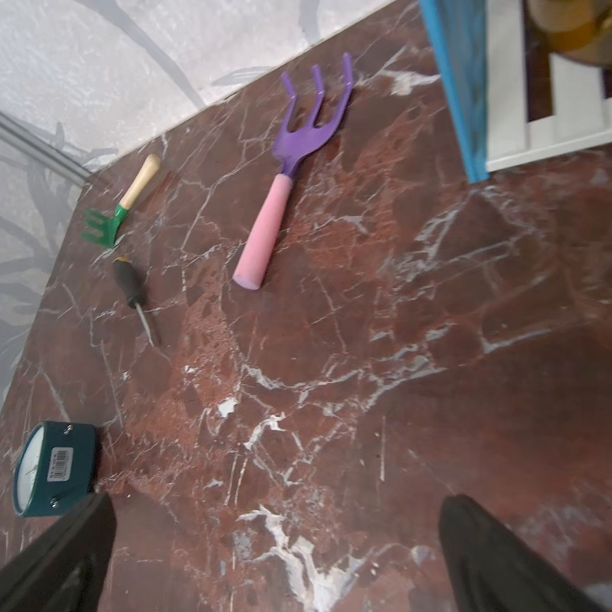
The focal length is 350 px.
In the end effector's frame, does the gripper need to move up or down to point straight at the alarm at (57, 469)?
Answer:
down
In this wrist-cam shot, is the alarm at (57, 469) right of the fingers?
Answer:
no
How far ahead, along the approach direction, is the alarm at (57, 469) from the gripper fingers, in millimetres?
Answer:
182
